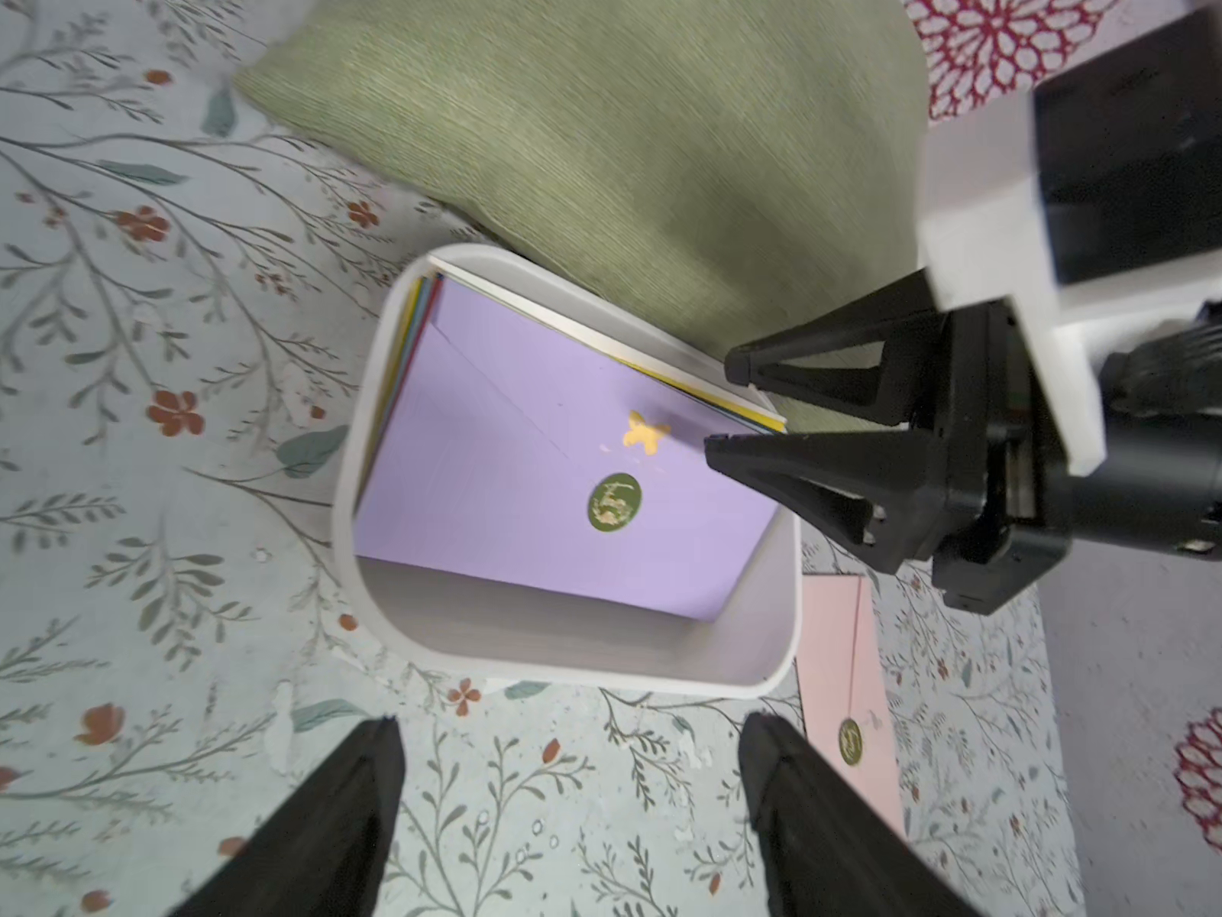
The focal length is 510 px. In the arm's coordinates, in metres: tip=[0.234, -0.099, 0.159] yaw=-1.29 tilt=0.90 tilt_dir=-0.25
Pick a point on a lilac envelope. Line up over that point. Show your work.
Lilac envelope: at (522, 477)
Spot straight below the gripper: (393, 668)
Error right in the picture ≈ 0.028 m
Error up in the picture ≈ 0.070 m
Picture right, in the arm's axes = (cos(yaw), sin(yaw)) = (cos(-1.29), sin(-1.29)) = (0.277, -0.961)
Picture up, in the arm's axes = (-sin(yaw), cos(yaw)) = (0.961, 0.277)
Move = error right × picture right + error up × picture up = 0.028 × (0.277, -0.961) + 0.070 × (0.961, 0.277) = (0.075, -0.008) m
New position = tip + move = (0.234, -0.099) + (0.075, -0.008) = (0.309, -0.107) m
Distance to move = √(0.075² + (-0.008)²) = 0.075 m
Lined up before the move (within 0.02 m)? 0.075 ≥ 0.02, so no
